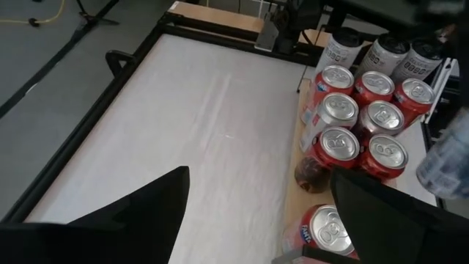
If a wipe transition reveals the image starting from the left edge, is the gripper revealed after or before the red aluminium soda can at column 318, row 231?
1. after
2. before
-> 2. before
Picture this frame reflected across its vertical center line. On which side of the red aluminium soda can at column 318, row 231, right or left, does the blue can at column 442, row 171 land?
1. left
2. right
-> 1. left
